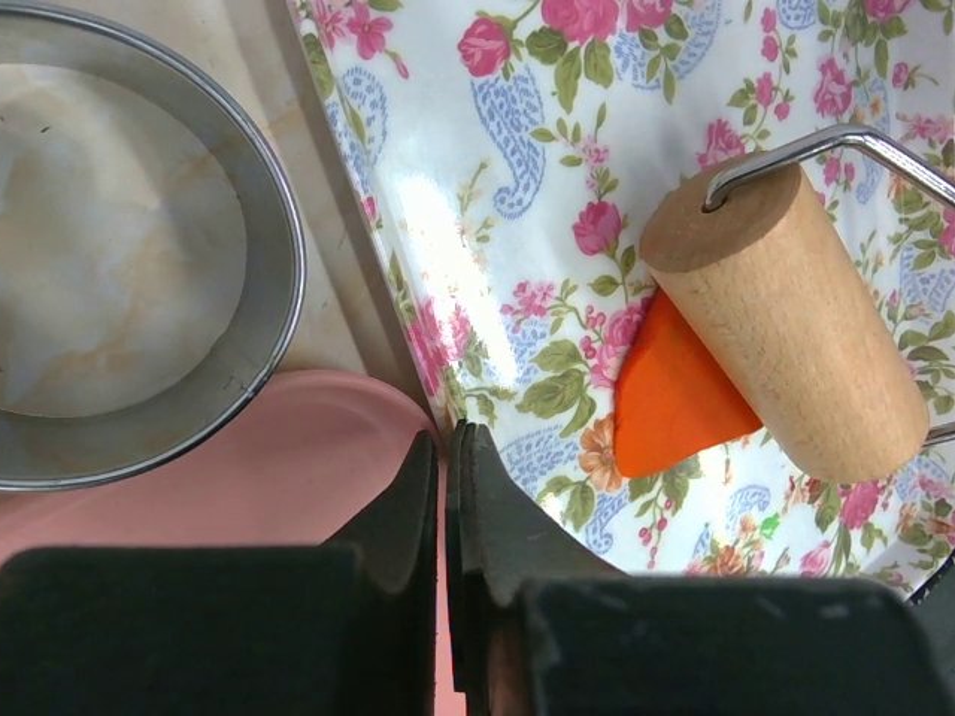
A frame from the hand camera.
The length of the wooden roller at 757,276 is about 9.7 centimetres.
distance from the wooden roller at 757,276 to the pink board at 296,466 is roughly 11.3 centimetres
